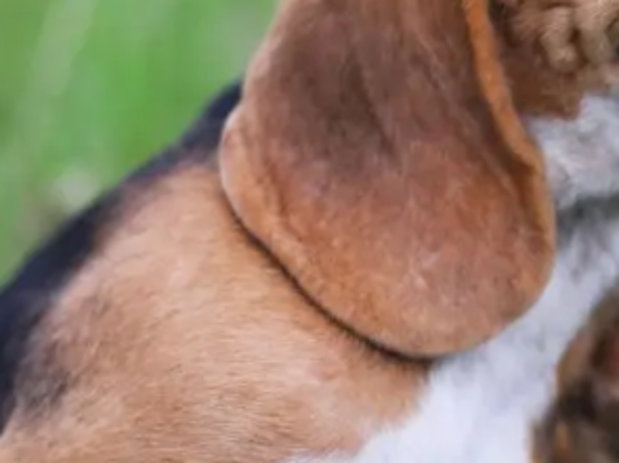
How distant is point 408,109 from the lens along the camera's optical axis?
345cm

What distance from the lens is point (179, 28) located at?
6.48 meters

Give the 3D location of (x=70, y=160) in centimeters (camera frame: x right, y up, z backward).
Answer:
(-51, 15, -576)

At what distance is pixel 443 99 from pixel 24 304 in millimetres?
625

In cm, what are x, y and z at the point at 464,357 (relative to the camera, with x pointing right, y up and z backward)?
(20, -16, -346)

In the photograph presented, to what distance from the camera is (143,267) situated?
342 cm

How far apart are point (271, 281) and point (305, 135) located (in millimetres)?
215

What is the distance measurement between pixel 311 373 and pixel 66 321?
34 cm

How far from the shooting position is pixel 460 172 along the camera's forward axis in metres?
3.45

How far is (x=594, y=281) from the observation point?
3619 millimetres

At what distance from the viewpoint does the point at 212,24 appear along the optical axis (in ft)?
21.4

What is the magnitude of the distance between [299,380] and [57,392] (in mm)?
315

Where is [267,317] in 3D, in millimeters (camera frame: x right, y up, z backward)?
(-51, -106, -3342)

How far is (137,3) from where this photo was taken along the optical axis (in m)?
6.52

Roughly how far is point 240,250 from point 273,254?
5 cm

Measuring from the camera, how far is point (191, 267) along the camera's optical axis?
339 cm

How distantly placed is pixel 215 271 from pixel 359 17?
38 centimetres

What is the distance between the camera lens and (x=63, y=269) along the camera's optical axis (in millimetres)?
3573
